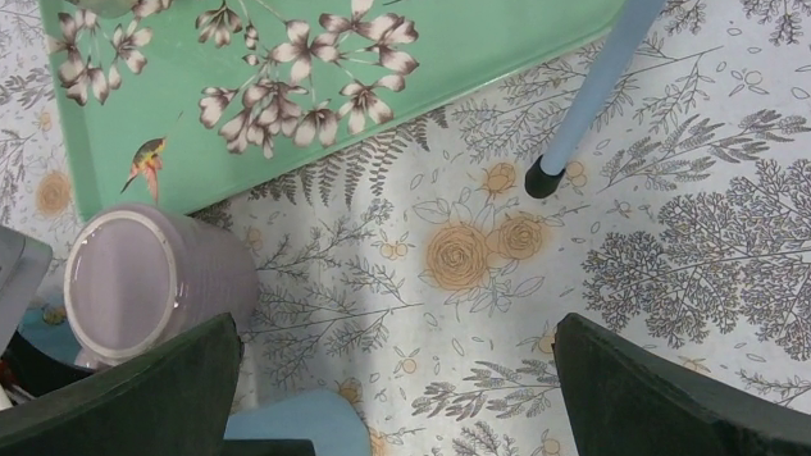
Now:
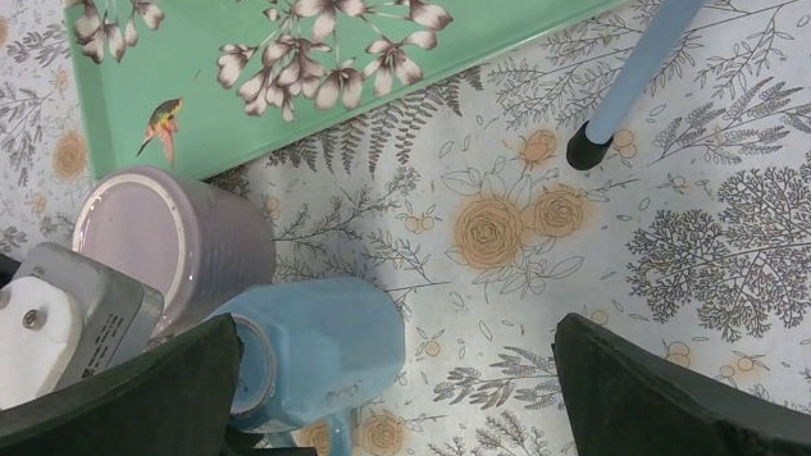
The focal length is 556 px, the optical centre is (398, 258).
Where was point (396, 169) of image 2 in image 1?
[371, 201]
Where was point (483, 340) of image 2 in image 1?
[456, 356]
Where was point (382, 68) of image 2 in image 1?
[355, 109]
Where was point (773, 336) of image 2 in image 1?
[711, 341]
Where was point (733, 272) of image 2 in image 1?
[675, 285]
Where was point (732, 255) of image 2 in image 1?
[673, 271]
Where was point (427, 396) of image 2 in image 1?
[406, 411]
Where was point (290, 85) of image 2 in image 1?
[269, 124]
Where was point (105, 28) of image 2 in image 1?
[89, 72]
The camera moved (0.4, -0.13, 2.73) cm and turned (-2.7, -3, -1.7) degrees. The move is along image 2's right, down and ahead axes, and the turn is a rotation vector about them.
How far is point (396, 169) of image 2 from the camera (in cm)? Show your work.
Same point in image 1: (371, 201)
Lens distortion: small
With the camera's turn undone = (371, 201) rotated by (2.7, 3, 1.7) degrees = (402, 174)
Parallax in x = 402 - 396 = 6 px, too small to triangulate
Estimated depth ≈ 34.9 cm
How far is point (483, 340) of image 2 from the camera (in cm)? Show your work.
Same point in image 1: (456, 356)
Lens distortion: small
With the camera's turn undone = (456, 356) rotated by (2.7, 3, 1.7) degrees = (483, 332)
Parallax in y = 332 - 340 = -8 px, too small to triangulate
Estimated depth ≈ 32.5 cm
